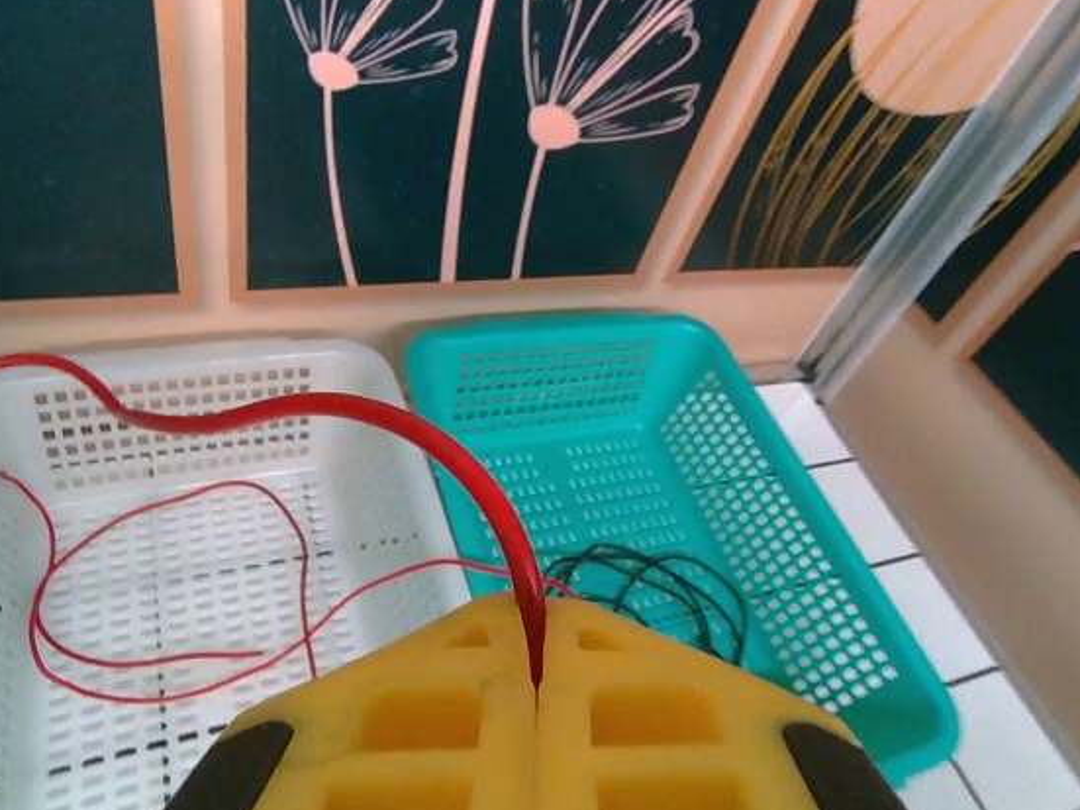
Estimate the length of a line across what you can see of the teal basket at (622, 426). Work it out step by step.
Real size ~ 36.6 cm
Edge pixels: (523, 320), (901, 781)
Size in the image = sqrt((901 - 523)**2 + (781 - 320)**2) = 596 px
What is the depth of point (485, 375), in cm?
58.3
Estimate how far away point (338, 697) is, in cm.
6.8
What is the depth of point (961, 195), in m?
0.660
